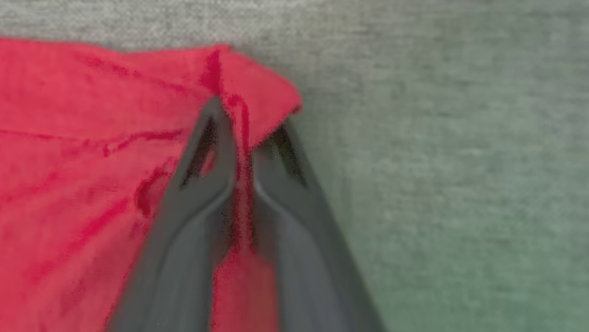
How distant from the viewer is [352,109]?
0.299 feet

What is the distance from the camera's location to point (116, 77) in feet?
0.300

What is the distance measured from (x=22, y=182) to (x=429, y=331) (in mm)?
79

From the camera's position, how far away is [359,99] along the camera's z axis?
3.57 inches

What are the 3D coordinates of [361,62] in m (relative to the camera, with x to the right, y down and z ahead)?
(0.012, -0.018, 0.089)

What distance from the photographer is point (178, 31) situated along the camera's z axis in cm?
9.1

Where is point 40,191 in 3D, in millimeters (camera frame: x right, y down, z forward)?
(-49, 5, 96)

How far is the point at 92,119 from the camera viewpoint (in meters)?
0.093

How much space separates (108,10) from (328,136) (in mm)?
48

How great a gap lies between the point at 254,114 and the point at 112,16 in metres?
0.035

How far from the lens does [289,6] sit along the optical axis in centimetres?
8.9

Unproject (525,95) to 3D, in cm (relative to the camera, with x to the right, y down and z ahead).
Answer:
(3.8, -1.2, 8.9)

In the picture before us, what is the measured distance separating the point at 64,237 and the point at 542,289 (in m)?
0.085

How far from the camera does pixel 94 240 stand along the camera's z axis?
0.096 meters

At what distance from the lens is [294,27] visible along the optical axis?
8.9 centimetres

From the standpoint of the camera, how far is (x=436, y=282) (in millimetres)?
96
